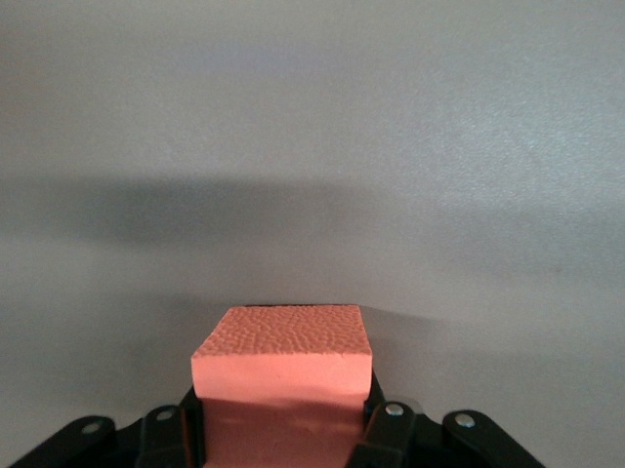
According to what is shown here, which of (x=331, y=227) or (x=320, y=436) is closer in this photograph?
(x=320, y=436)

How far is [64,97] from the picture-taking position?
17.6cm

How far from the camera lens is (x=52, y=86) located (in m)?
0.176

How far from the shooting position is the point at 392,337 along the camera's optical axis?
0.572 ft

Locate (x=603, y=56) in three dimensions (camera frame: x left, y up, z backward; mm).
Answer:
(-115, 72, -149)

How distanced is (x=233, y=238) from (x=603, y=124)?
16.4cm

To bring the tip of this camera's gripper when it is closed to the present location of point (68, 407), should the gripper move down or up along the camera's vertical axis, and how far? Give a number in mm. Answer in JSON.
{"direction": "down", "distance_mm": 32}

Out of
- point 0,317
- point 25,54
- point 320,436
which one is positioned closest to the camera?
point 320,436

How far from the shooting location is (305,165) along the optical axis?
168 mm

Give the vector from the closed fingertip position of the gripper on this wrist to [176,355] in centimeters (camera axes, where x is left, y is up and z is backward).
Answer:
(5.9, 0.0, -2.4)

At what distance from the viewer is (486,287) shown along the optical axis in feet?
0.546

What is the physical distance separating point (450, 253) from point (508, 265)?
0.025 metres

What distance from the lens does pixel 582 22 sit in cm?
14.9

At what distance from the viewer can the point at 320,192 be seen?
16.9cm

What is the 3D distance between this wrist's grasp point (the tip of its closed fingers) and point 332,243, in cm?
6.0

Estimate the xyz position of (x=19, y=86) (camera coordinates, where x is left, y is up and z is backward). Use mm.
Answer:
(141, 71, -178)

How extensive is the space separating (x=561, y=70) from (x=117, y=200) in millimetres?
203

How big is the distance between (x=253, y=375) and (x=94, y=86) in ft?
0.497

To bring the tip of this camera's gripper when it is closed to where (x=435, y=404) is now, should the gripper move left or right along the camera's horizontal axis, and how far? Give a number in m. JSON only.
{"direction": "right", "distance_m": 0.067}

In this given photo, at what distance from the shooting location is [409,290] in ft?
0.559

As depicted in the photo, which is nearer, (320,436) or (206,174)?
(320,436)

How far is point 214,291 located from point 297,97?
9.7cm

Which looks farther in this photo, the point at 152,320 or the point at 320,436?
the point at 152,320

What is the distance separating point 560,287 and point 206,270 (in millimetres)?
159

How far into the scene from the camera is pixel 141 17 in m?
0.167

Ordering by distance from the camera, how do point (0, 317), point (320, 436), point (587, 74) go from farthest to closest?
point (0, 317), point (587, 74), point (320, 436)

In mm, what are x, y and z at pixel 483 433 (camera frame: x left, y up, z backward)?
(-45, -53, -100)
